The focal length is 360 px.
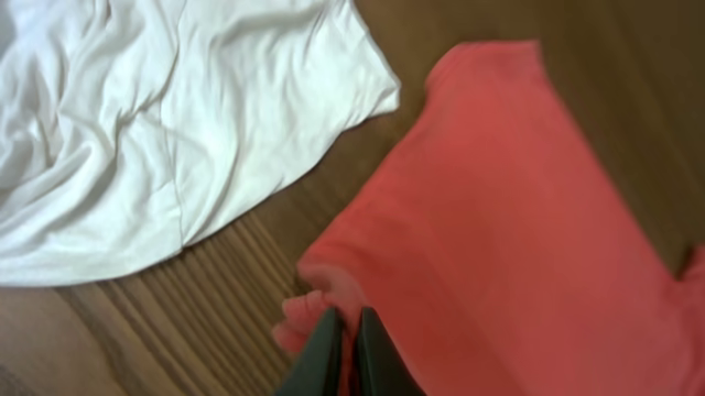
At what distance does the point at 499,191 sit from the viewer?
34.1 cm

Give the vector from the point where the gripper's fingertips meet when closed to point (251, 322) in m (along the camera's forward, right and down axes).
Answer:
(0.142, -0.067, 0.049)

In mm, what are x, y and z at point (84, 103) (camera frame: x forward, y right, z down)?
(202, -154, -54)

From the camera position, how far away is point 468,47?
1.098ft

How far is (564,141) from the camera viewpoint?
38.4 cm

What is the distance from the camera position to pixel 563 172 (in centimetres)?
38.0

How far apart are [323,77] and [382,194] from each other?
10.1cm

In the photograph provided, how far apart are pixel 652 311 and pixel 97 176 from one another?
566mm

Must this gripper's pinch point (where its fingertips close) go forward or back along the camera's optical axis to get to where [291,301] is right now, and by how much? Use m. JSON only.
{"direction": "forward", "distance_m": 0.153}

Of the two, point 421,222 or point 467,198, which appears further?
point 467,198

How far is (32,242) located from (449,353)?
0.300 m

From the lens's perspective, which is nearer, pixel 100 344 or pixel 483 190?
pixel 100 344

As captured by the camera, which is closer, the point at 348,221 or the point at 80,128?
the point at 80,128

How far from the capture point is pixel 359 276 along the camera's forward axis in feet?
0.900

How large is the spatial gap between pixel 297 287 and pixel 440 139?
0.175m

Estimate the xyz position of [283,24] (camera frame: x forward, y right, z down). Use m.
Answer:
(0.252, -0.049, -0.123)

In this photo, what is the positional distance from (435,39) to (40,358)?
364mm

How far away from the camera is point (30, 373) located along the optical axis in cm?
19.0

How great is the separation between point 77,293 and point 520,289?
13.75 inches

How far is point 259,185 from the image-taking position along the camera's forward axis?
24.5 centimetres

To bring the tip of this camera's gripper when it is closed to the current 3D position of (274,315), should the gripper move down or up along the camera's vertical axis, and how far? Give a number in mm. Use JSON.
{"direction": "down", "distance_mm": 46}

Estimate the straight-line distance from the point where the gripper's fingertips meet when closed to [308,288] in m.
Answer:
0.167

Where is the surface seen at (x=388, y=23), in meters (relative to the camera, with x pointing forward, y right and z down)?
(0.306, 0.030, -0.151)

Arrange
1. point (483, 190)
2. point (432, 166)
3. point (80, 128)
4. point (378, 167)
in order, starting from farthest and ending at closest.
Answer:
point (483, 190) → point (432, 166) → point (378, 167) → point (80, 128)

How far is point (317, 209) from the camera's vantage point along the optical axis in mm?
264

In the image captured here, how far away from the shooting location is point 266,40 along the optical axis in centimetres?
24.9

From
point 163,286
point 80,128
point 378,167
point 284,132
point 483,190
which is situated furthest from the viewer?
point 483,190
